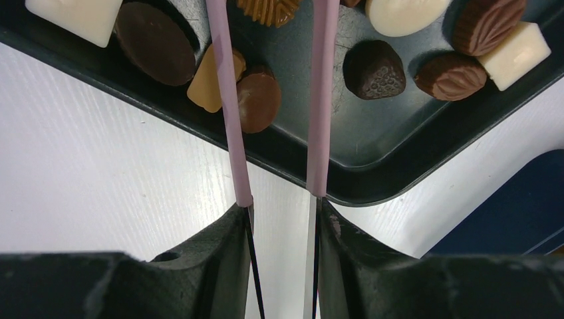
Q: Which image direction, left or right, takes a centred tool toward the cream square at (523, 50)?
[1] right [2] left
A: [1]
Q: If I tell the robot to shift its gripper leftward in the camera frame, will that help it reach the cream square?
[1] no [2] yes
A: [1]
